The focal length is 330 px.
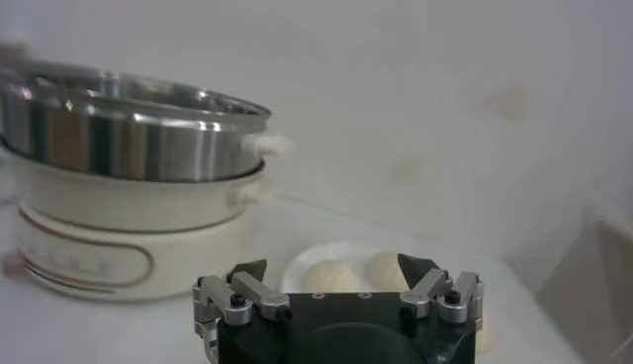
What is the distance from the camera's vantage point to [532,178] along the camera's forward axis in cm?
63.0

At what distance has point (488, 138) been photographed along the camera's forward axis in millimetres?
629

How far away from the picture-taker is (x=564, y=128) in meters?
0.60

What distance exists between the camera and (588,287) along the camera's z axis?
653 mm

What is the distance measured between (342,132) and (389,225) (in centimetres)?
22.4

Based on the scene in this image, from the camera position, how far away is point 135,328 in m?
0.32

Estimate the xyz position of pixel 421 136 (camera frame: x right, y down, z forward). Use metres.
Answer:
(0.206, -0.104, 0.653)

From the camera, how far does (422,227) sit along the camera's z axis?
0.69m

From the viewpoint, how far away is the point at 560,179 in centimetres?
62.1

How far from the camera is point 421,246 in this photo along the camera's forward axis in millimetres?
688

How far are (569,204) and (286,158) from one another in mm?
575

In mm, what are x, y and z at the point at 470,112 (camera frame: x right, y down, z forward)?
(292, -146, 625)

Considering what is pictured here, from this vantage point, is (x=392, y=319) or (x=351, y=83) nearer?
(x=392, y=319)

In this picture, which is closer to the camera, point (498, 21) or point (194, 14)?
point (498, 21)

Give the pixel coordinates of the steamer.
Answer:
[129, 148]

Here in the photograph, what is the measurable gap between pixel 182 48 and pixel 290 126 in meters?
0.30

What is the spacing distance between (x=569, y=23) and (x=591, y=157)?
0.25 meters

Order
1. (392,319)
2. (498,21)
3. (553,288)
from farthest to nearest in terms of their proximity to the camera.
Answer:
(553,288)
(498,21)
(392,319)
